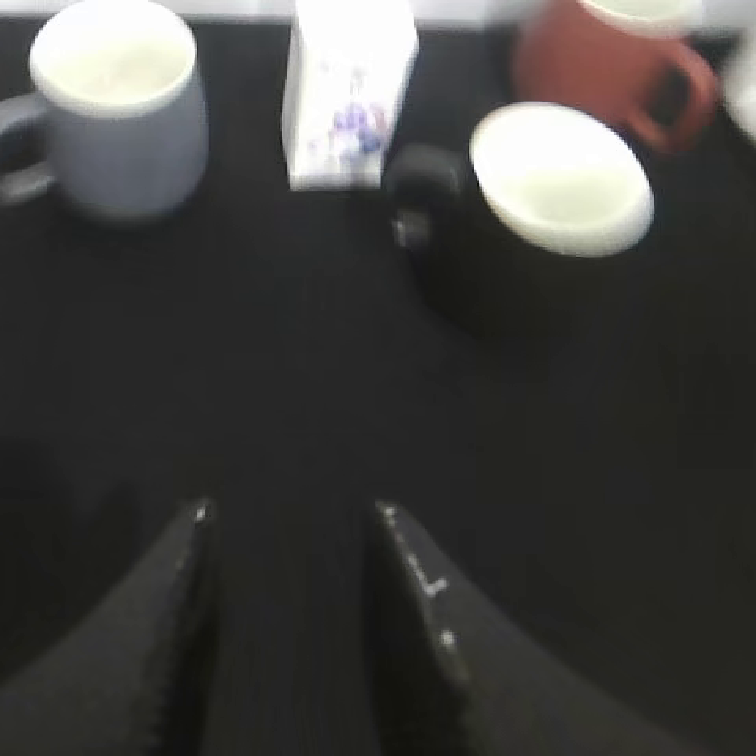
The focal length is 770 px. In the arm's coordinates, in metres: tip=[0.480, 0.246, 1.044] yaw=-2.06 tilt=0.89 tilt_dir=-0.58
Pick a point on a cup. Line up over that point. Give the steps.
Cup: at (542, 207)
Where the gripper would land: (219, 705)
Error right in the image ≈ 0.139 m
Error up in the image ≈ 0.209 m
Image right, in the arm's axes = (cos(yaw), sin(yaw)) = (cos(-2.06), sin(-2.06)) = (-0.470, -0.883)
Image up, in the arm's axes = (-sin(yaw), cos(yaw)) = (0.883, -0.470)
Move = error right * image right + error up * image up = 0.139 * (-0.470, -0.883) + 0.209 * (0.883, -0.470) = (0.119, -0.221) m
Goal = tip + move = (0.480, 0.246) + (0.119, -0.221) = (0.599, 0.025) m
Distance to move = sqrt(0.119^2 + (-0.221)^2) = 0.251 m
Lined up before moving (within 0.02 m)? 0.251 >= 0.02, so no
